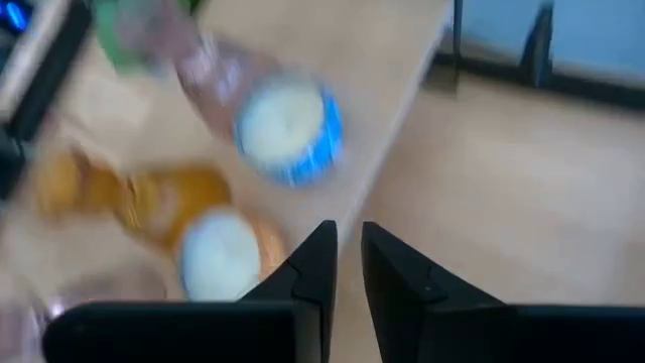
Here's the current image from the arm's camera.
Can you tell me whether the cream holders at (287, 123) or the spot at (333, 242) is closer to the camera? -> the spot at (333, 242)
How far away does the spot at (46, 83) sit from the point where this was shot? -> 0.586 m
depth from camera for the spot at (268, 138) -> 0.164 m
